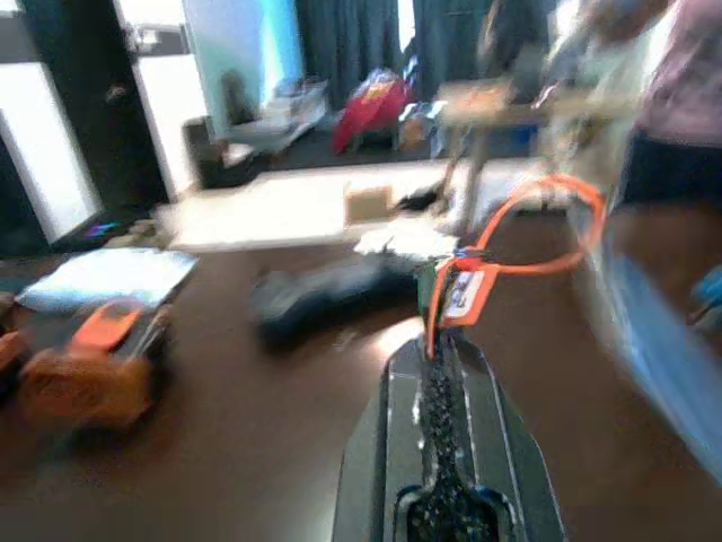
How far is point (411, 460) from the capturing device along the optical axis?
0.072 metres

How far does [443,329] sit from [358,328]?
1.126 ft

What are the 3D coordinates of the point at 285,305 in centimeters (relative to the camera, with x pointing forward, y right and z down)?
(42.7, -7.3, 3.3)

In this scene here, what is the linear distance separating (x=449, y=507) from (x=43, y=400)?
1.195 ft

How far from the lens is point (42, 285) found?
1.709ft

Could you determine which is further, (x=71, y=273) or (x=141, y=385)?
(x=71, y=273)

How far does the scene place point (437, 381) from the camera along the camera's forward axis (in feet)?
0.295

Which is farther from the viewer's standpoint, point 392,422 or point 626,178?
point 626,178

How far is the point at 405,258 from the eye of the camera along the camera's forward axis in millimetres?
500

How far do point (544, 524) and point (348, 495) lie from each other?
0.028 meters

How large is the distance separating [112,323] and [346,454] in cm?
33.9

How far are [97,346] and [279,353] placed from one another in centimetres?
14.6

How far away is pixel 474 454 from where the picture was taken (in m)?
0.073

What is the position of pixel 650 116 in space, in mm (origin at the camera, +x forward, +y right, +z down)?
(859, 541, -289)

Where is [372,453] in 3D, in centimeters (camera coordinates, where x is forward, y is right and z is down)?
(7.5, 0.1, 3.0)

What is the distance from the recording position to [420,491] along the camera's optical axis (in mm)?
68

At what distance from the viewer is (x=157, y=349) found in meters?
0.373

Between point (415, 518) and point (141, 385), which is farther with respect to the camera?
point (141, 385)

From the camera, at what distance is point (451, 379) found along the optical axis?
0.090 metres

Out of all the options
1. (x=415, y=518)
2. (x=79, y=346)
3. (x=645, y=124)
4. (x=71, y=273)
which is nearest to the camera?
(x=415, y=518)

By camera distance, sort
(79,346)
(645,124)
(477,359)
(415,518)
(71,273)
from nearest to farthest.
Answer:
1. (415,518)
2. (477,359)
3. (79,346)
4. (71,273)
5. (645,124)

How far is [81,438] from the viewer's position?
339mm

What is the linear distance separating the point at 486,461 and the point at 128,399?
0.328 m
